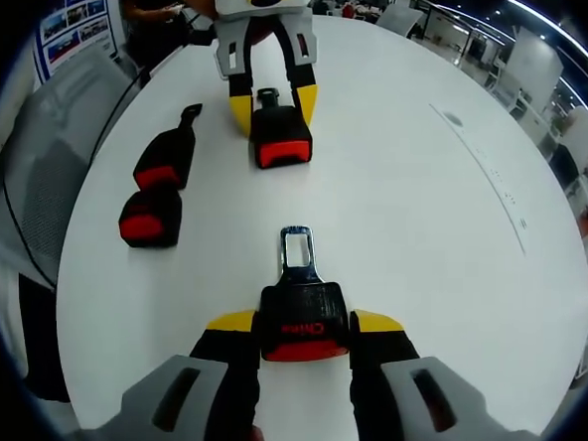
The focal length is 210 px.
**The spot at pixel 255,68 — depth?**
33 centimeters.

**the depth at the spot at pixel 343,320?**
11 centimeters.

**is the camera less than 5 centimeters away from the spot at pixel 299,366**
No.

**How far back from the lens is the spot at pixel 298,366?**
11 centimeters.

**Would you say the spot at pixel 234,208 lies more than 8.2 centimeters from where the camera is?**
Yes.

